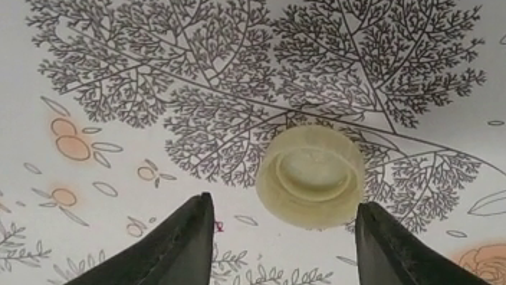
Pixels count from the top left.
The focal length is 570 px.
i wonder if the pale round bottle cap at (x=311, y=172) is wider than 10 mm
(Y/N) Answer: Y.
